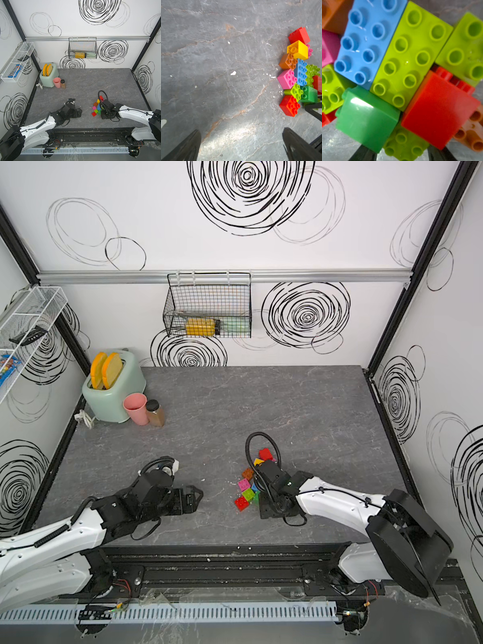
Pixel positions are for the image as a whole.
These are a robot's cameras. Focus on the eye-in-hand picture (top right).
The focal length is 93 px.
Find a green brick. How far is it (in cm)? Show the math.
Position in the image: (367, 118)
Endpoints: (343, 104), (391, 133)
Span in the image = √((391 - 343)² + (133 - 104)²) = 56 px
Physical span ≈ 3.8 cm
Distance from the camera = focal length · physical span / span in the image = 93 · 3.8 / 56 = 6.3 cm
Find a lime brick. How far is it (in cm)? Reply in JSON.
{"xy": [404, 146], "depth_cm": 7.5}
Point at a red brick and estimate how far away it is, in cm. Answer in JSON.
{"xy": [440, 109], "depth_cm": 5.6}
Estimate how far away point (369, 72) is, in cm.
6.8
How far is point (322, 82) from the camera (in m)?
0.075
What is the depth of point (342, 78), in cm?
7.7
